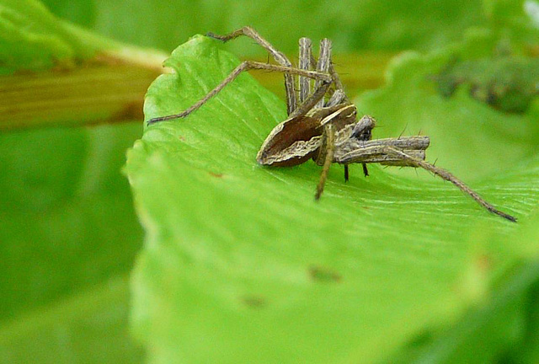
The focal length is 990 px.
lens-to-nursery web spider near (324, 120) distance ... 11.0 cm.
